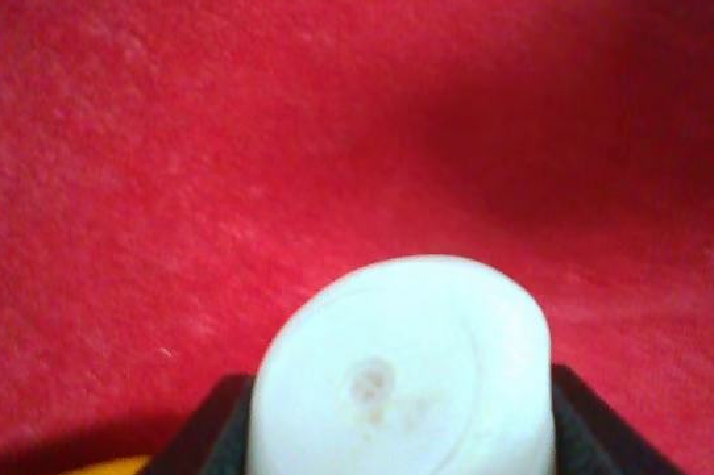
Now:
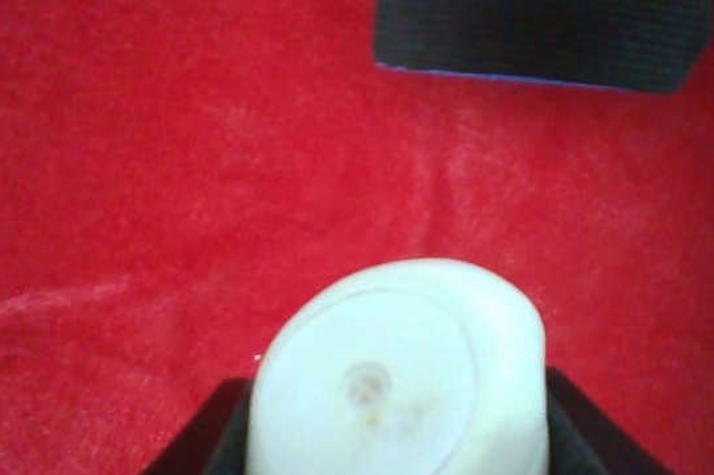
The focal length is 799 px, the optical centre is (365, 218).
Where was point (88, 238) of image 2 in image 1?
out of view
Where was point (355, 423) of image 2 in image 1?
moved
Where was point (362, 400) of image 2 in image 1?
moved
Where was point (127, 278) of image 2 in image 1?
out of view
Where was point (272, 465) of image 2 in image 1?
moved
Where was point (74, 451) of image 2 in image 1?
out of view
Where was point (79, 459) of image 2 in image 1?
out of view
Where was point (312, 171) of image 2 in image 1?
out of view
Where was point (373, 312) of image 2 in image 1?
moved
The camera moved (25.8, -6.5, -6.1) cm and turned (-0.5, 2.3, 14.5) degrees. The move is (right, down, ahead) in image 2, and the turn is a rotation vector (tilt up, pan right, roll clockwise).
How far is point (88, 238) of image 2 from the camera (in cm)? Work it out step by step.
Match in image 1: out of view, so can't triangulate
Depth ≈ 29.4 cm
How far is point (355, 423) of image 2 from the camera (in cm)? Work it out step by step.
Match in image 1: it moved, so can't triangulate
Depth ≈ 10.0 cm
